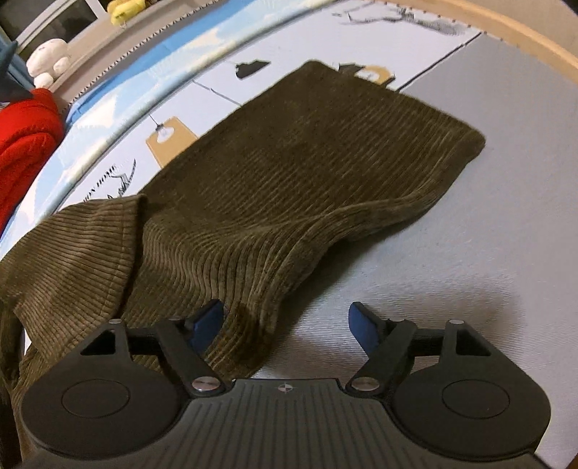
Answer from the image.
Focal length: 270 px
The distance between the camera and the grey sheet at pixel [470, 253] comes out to 153 mm.
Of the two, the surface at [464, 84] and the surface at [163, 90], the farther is the surface at [163, 90].
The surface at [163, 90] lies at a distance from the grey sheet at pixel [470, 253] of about 496 mm.
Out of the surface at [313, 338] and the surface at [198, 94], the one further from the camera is the surface at [198, 94].
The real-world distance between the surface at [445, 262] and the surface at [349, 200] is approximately 80 mm.
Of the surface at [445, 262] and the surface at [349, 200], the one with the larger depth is the surface at [349, 200].
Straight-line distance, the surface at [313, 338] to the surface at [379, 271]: 60 mm.
